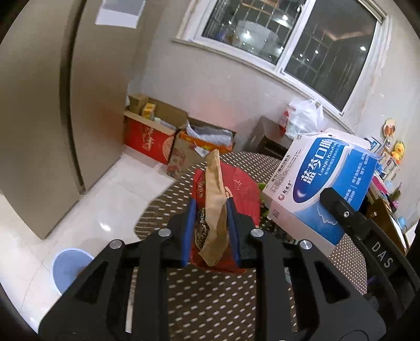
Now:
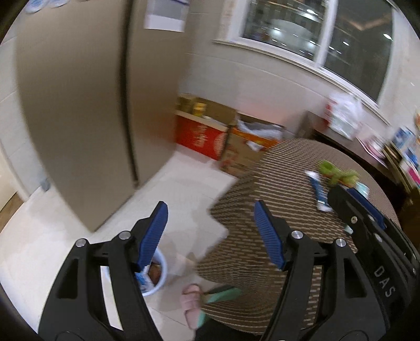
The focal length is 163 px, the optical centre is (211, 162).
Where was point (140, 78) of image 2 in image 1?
[85, 77]
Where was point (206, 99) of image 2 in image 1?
[157, 100]
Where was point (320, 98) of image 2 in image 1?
[278, 104]
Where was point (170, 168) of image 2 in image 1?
[116, 172]
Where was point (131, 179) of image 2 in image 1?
[76, 183]
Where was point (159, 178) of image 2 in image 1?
[105, 182]
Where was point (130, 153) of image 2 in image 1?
[74, 157]
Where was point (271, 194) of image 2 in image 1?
hidden
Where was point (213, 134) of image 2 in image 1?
[161, 138]
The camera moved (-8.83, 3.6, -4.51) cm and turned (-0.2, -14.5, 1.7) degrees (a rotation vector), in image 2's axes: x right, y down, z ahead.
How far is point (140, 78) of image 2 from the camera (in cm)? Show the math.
Same point in image 1: (85, 77)
Lens distortion: too large to triangulate
Depth ≈ 62.7 cm
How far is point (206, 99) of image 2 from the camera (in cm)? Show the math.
Same point in image 1: (157, 100)
Lens distortion: too large to triangulate
Depth ≈ 134.7 cm
